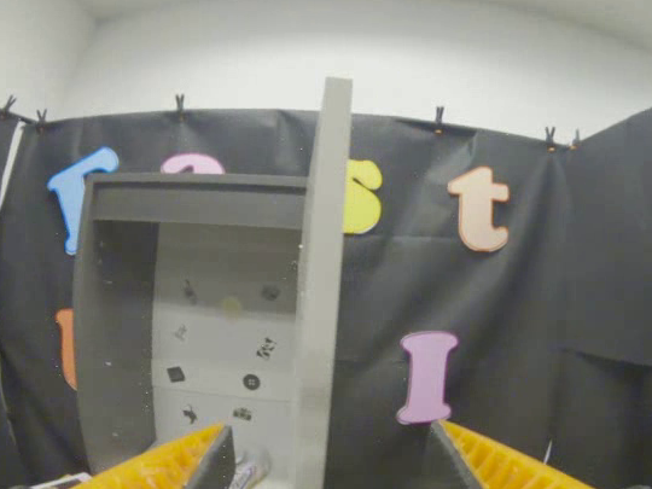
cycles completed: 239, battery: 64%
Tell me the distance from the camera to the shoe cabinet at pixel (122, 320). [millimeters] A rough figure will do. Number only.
677
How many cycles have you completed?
I have completed 239 cycles.
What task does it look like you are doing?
Possibly opening or closing a cabinet door.
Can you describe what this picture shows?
An open grey cabinet with small dark pictures on its pale inner back stands in front of a black cloth backdrop decorated with large colorful letters, with two orange gripper fingers in the foreground.
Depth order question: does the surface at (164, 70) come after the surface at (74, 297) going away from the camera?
yes
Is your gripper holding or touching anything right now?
No, the gripper's fingers are open with nothing visible between them.
